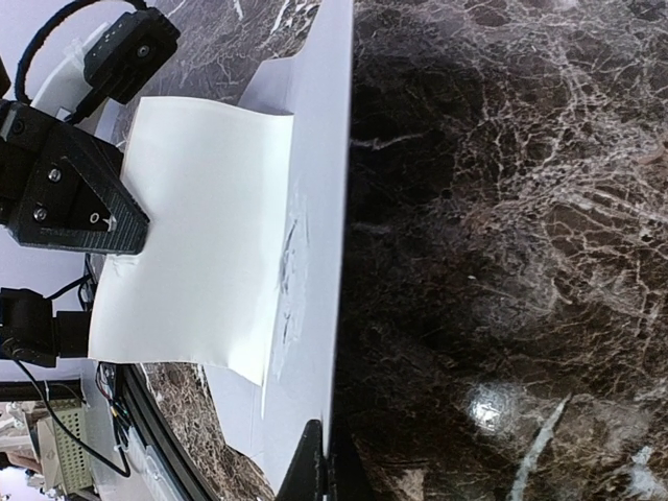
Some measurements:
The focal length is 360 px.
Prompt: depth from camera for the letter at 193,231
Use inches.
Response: Roughly 5.9 in.

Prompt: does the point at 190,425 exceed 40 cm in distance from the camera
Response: No.

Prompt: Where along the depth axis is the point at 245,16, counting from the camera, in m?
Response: Roughly 0.212 m.

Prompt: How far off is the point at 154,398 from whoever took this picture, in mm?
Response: Roughly 273 mm.

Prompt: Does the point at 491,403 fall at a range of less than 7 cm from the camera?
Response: No.

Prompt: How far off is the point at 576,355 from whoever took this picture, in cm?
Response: Roughly 7.8 cm.

